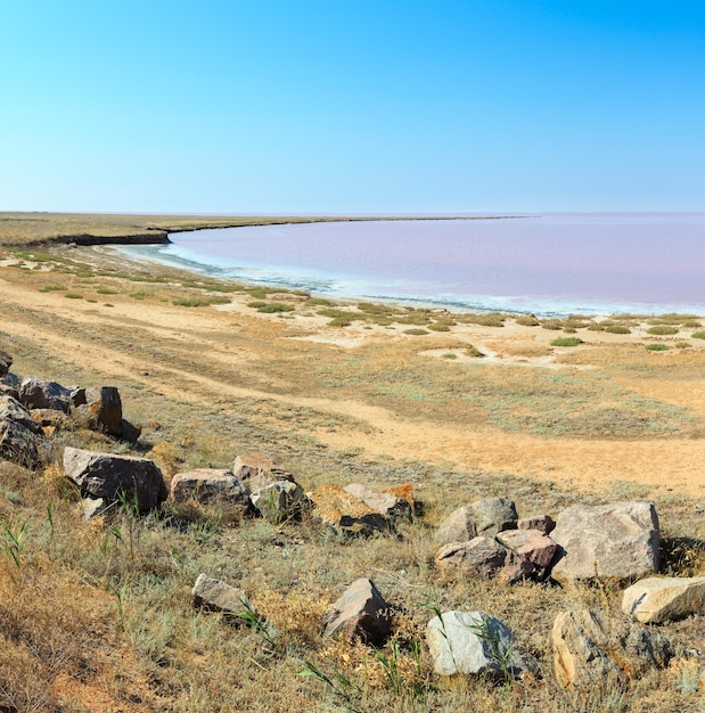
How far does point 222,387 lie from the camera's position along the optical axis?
2078 cm

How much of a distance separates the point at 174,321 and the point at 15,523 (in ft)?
91.4

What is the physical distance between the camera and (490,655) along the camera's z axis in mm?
4980

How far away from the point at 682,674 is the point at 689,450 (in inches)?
462

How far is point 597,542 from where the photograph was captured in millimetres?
7348

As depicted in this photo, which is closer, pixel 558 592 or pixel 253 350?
pixel 558 592

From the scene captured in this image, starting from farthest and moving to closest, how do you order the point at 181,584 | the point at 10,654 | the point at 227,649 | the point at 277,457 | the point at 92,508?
1. the point at 277,457
2. the point at 92,508
3. the point at 181,584
4. the point at 227,649
5. the point at 10,654

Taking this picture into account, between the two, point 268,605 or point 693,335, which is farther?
point 693,335

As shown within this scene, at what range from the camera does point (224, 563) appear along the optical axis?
6746 millimetres

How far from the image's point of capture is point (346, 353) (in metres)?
27.9

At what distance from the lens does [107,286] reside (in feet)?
148

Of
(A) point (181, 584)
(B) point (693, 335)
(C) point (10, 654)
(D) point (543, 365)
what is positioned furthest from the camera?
(B) point (693, 335)

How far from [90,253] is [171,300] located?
44.8m

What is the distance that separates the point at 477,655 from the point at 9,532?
444 cm

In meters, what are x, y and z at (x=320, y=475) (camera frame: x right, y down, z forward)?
(-0.66, 2.47, 12.41)

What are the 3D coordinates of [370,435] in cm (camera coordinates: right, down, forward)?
(51, 222, 1681)

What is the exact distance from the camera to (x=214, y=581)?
5.69 m

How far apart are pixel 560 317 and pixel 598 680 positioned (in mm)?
43804

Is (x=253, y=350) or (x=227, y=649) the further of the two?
(x=253, y=350)

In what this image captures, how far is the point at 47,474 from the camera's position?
25.5 ft

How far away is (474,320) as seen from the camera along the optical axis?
39.4 metres

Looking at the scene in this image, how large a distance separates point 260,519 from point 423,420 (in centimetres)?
1064

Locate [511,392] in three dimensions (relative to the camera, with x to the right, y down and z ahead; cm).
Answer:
(571, 129, 2144)
